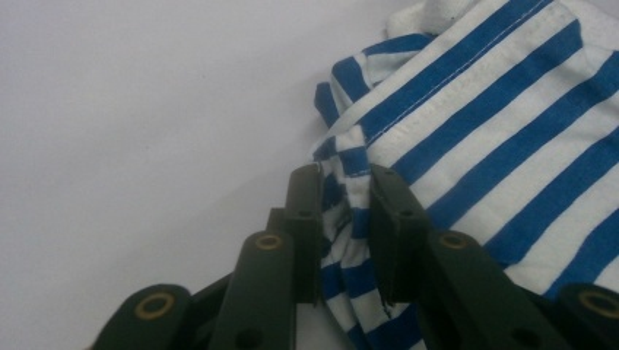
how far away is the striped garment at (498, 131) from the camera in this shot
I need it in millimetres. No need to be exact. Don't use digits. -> one hundred seven millimetres
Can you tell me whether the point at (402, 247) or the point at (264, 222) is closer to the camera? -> the point at (402, 247)
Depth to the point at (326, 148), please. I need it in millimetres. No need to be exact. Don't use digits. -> ninety-five millimetres
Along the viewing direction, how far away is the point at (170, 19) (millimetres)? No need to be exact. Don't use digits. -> one hundred forty-seven millimetres
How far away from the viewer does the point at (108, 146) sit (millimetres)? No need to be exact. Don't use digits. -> one hundred seventeen millimetres
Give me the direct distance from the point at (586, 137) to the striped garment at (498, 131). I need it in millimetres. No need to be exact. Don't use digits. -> twenty-nine millimetres
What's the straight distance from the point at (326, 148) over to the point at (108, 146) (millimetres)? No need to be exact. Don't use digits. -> eighty-three millimetres
